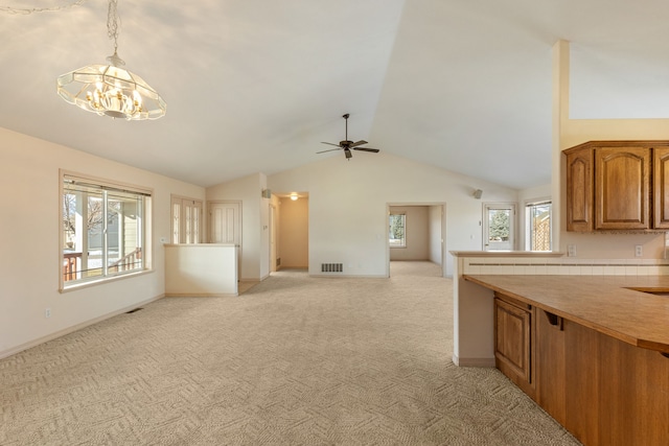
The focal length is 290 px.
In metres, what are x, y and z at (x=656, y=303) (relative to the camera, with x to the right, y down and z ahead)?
(1.93, 0.48, 1.77)

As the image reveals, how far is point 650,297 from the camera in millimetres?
1941

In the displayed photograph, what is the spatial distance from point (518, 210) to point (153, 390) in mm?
8592

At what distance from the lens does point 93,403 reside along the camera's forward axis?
2254mm

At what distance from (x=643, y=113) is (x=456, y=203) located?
14.6ft

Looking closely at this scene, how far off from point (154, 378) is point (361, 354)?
196 centimetres

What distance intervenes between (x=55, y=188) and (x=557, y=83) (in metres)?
5.78

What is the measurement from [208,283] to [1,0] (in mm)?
4800

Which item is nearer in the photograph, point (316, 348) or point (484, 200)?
point (316, 348)

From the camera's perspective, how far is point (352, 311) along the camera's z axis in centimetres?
476

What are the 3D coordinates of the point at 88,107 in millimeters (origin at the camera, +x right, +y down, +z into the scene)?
(-1699, -801, 2035)

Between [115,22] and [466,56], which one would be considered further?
[466,56]

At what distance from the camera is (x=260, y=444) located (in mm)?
1838

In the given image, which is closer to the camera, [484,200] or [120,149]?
[120,149]

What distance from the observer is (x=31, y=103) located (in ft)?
9.29

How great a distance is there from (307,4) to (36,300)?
14.2ft

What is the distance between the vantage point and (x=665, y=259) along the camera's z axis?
2.77 meters

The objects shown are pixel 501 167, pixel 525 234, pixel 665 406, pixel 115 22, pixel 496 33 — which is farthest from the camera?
pixel 525 234

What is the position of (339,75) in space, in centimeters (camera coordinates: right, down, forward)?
(6, -194, 388)

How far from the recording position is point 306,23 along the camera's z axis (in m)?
2.76

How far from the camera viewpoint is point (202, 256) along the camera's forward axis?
232 inches

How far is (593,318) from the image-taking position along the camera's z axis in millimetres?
1508

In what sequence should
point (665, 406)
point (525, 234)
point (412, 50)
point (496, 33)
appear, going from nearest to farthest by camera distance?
point (665, 406) < point (496, 33) < point (412, 50) < point (525, 234)
